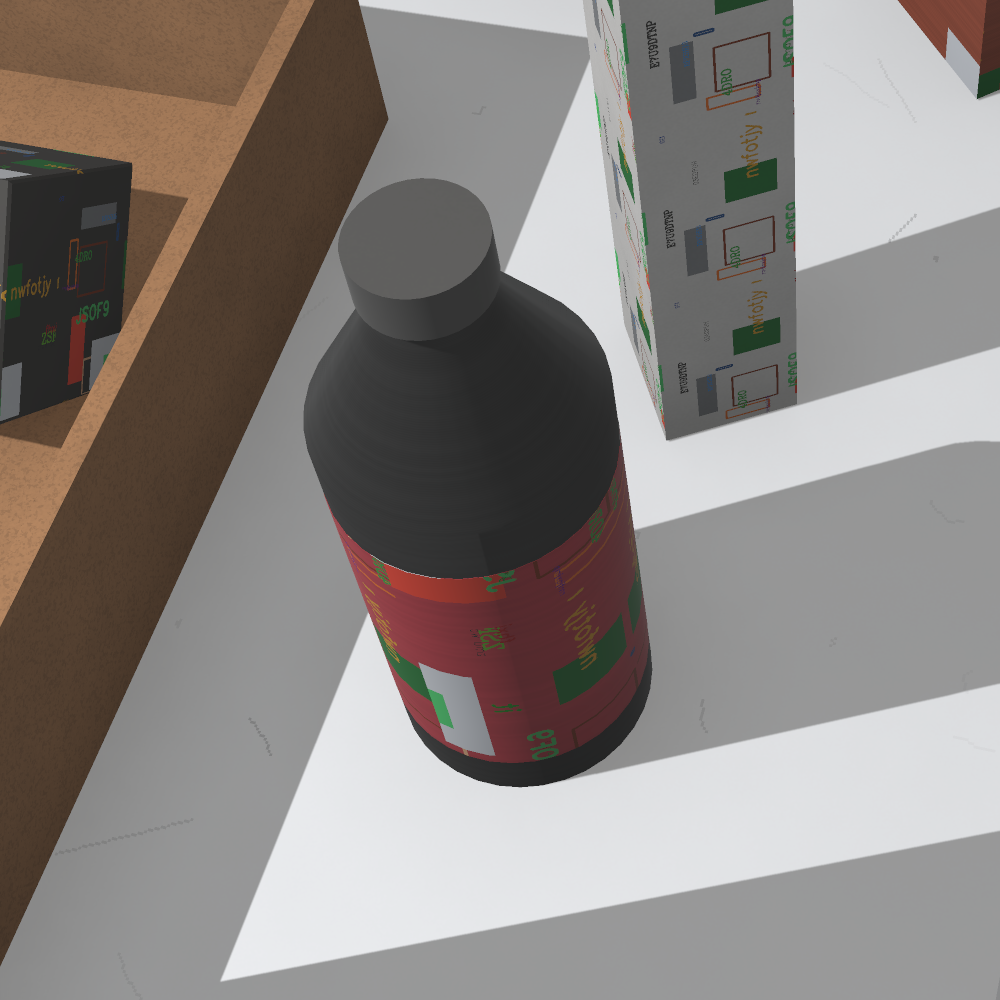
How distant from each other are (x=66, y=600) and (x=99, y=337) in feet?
0.357

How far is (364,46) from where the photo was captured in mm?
619

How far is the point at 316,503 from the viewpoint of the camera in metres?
0.574

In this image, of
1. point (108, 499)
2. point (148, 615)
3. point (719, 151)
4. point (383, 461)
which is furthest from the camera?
point (148, 615)

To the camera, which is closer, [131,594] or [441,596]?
[441,596]

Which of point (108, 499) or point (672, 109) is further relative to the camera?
point (108, 499)

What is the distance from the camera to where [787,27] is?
44.7 centimetres

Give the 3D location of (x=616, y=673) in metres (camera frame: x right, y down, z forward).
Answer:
(0.029, 0.043, 0.492)

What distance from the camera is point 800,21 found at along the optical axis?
0.650 meters

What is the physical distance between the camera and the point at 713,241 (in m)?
0.501

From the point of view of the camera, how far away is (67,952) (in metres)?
0.510

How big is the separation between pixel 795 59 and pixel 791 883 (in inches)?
10.96

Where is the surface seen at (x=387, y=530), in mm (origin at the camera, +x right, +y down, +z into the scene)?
(-23, 6, 418)

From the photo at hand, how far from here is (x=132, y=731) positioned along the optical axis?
1.778 ft

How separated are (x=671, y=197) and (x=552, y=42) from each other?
7.62 inches

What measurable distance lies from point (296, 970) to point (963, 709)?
0.182 meters

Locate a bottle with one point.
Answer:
[480,494]

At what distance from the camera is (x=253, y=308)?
579 millimetres
